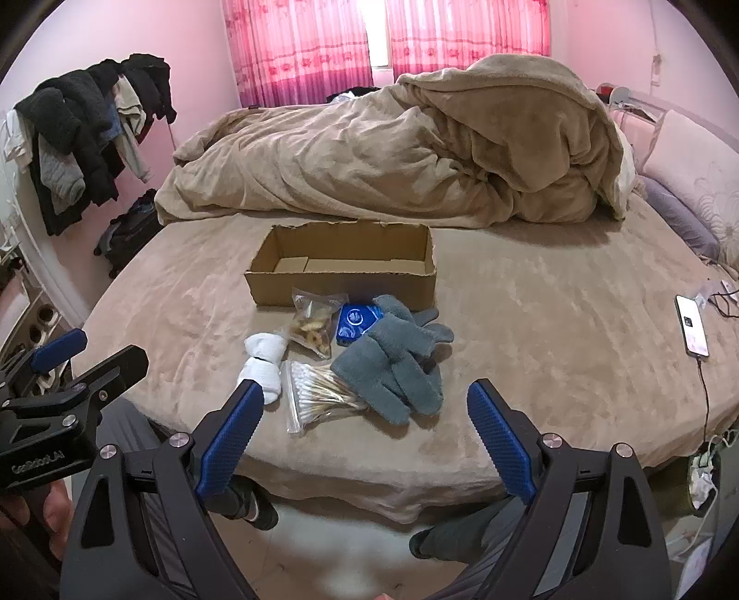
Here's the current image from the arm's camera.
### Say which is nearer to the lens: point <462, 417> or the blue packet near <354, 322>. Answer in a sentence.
Point <462, 417> is nearer the lens.

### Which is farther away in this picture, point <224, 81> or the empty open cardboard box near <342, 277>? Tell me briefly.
Point <224, 81>, by depth.

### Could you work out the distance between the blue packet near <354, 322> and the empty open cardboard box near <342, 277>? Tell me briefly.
Around 0.058 m.

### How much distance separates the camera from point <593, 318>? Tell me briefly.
Depth: 0.342 m.

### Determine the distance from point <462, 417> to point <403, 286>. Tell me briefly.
Somewhere around 0.170 m.

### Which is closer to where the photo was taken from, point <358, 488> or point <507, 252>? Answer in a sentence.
Point <358, 488> is closer.

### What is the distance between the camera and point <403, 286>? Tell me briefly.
Close to 0.346 m.

